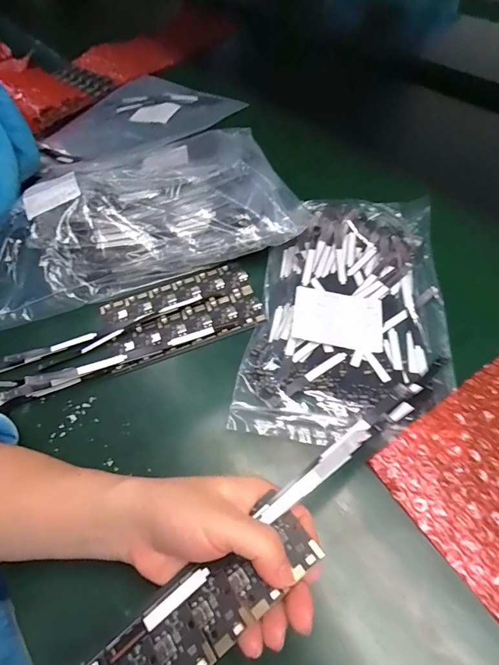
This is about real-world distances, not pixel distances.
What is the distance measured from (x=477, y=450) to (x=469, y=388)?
0.147 feet

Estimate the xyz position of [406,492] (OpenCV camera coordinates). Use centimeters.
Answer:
(9.6, 9.8, 22.9)

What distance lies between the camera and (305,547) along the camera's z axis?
0.183 meters

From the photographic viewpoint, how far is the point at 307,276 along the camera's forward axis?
0.327 meters

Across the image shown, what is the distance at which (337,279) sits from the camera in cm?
32.7

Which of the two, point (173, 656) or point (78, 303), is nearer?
point (173, 656)

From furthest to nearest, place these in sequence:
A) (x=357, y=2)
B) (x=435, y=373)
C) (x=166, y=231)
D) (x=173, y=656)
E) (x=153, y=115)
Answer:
1. (x=357, y=2)
2. (x=153, y=115)
3. (x=166, y=231)
4. (x=435, y=373)
5. (x=173, y=656)

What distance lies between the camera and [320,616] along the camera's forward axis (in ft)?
0.667

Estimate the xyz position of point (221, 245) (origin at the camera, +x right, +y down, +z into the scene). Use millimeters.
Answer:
(-25, -79, 336)

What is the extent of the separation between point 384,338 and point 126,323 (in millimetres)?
218

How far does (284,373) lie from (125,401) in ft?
0.406

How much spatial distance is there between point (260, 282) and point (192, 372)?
0.103 m

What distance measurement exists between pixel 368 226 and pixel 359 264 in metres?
0.045

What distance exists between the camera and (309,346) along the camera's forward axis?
28.9cm

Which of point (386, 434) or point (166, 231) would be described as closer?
point (386, 434)

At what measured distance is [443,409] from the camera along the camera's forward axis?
0.830 ft

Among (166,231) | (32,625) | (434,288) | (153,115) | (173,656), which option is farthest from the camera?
(153,115)

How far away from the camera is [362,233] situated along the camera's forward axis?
347 mm

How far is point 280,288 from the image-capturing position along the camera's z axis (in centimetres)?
32.8

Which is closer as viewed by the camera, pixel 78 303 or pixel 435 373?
pixel 435 373

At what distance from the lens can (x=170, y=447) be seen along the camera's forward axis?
0.260 meters

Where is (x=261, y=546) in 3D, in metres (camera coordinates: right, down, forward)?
(0.005, 0.097, 0.170)
